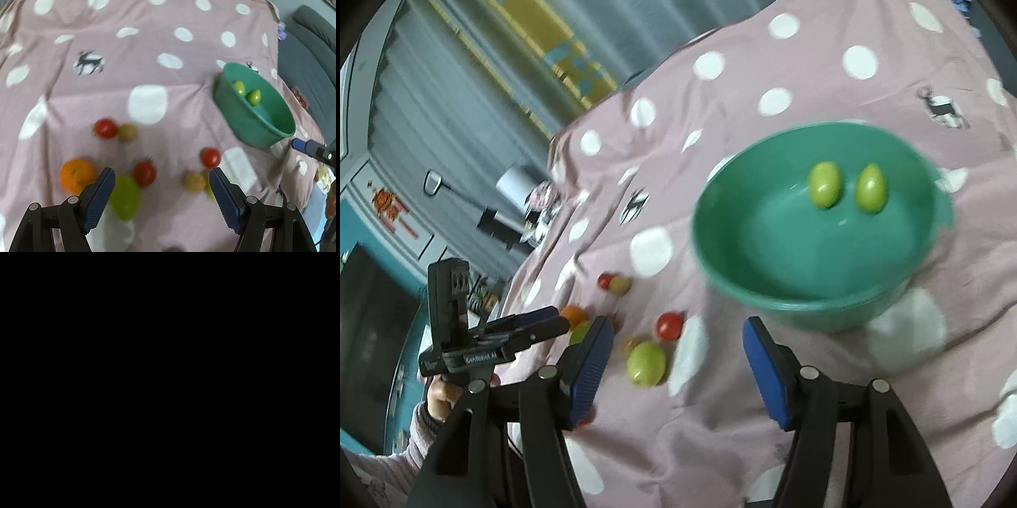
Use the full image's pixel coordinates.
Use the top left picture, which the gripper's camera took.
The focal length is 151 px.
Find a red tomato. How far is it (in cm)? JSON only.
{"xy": [144, 172], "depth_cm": 16.9}
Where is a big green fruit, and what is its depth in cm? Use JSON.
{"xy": [125, 198], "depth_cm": 13.7}
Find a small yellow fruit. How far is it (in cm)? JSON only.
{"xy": [194, 181], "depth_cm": 17.7}
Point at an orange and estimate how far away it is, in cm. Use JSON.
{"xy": [77, 175], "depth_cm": 13.2}
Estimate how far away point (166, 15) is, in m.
0.425
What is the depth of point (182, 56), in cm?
38.9
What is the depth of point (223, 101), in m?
0.252
